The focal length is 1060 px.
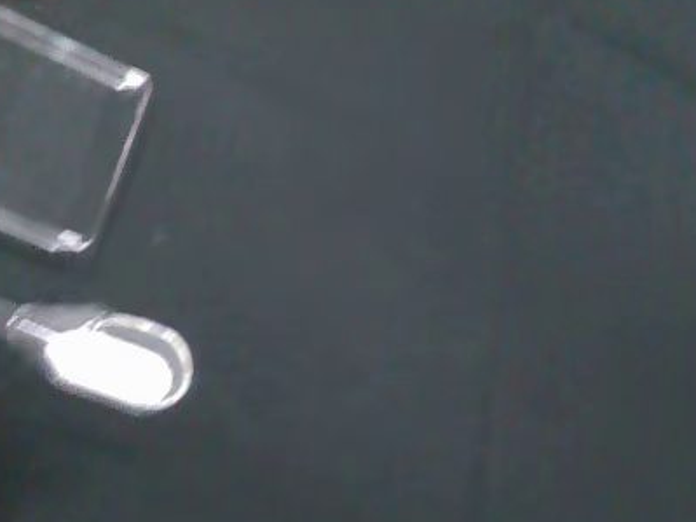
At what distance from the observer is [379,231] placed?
519 millimetres

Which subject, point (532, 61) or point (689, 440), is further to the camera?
point (532, 61)

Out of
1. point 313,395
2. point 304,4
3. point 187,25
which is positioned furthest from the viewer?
point 304,4

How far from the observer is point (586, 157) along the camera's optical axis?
601 mm

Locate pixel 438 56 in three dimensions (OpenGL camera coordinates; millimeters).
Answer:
(49, 110, -580)

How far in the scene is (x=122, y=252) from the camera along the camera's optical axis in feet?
1.50

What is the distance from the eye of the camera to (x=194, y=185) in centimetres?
48.4

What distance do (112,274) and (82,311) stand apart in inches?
0.84

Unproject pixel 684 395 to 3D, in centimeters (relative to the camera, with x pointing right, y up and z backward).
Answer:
(18.0, -7.2, -56.5)

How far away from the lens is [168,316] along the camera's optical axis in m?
0.45

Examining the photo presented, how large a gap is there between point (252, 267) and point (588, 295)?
7.49 inches

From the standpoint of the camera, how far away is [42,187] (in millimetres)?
448

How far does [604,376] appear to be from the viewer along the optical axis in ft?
1.79

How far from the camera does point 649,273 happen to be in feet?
1.93

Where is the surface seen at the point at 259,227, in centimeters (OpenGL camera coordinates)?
(-4.1, 1.5, -49.0)

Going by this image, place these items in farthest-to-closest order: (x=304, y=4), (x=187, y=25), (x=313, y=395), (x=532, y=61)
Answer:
(x=532, y=61), (x=304, y=4), (x=187, y=25), (x=313, y=395)

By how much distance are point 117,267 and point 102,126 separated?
6.5cm

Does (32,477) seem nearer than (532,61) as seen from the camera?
Yes

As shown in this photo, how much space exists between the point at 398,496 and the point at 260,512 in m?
0.07

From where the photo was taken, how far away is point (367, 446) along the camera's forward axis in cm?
47.1

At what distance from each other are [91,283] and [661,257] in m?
0.32

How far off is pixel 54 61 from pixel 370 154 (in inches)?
6.08

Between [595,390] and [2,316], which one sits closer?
[2,316]
